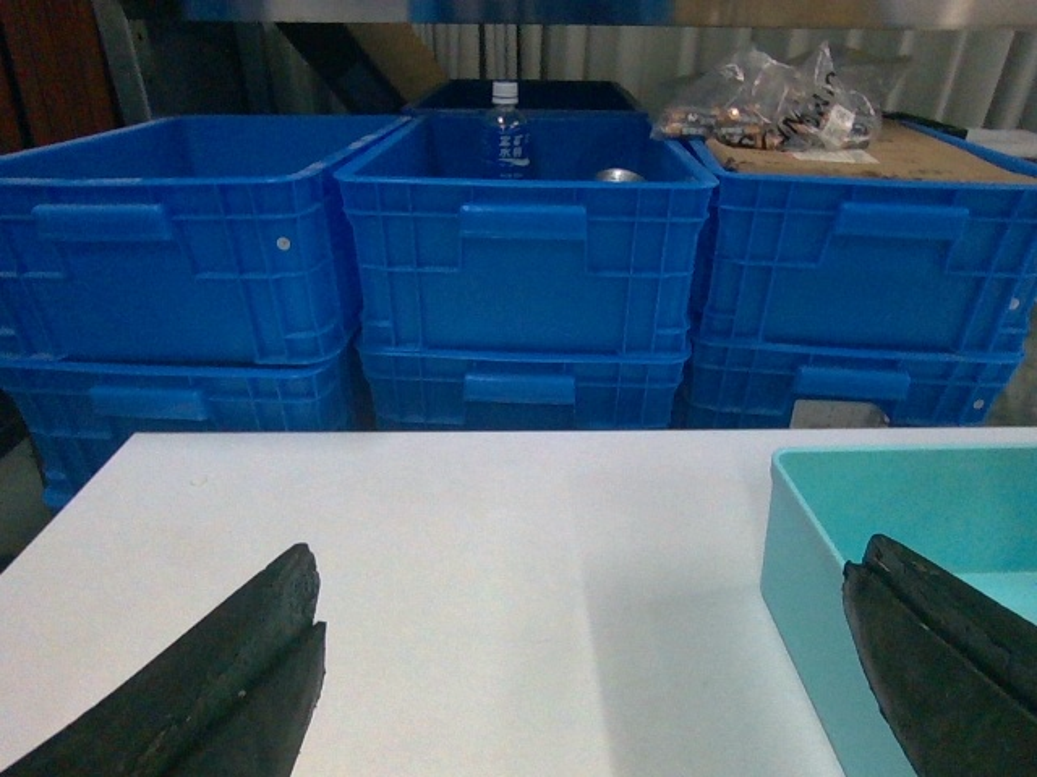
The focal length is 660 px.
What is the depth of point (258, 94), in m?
1.120
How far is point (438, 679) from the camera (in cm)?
36.8
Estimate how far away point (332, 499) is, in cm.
50.6
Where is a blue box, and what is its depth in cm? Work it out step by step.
Pixel: (559, 263)
Opposite edges: (355, 233), (697, 236)
Span in pixels = √((697 - 355)² + (236 - 233)²) = 342 px
True span ≈ 28.8 cm
Depth = focal length × true span / span in pixels = 660 × 28.8 / 342 = 55.6 cm
